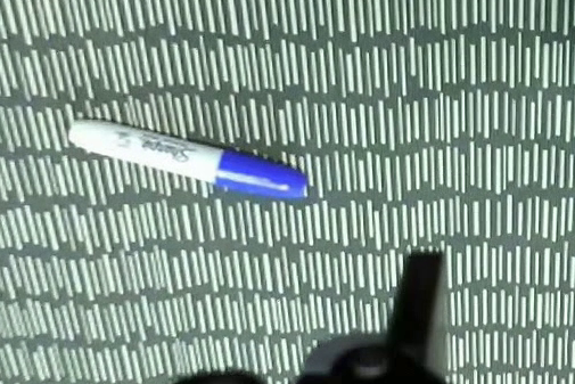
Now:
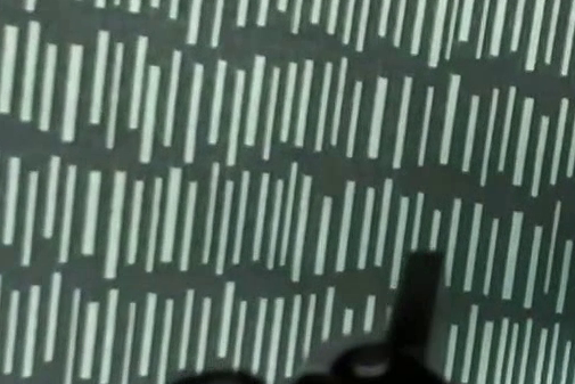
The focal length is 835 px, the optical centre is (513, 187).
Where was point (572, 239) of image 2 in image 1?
out of view
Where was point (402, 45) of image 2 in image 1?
out of view
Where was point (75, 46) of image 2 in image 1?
out of view
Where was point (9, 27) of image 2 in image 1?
out of view
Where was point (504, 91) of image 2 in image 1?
out of view
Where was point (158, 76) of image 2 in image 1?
out of view
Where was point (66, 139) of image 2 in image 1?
out of view
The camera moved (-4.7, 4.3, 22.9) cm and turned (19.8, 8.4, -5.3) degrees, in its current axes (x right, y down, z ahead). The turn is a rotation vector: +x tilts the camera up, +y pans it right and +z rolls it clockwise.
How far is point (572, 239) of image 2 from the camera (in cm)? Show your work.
Same point in image 1: out of view, so can't triangulate
Estimated depth ≈ 26.4 cm
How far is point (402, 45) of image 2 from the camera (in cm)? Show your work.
Same point in image 1: out of view, so can't triangulate
Estimated depth ≈ 24.5 cm
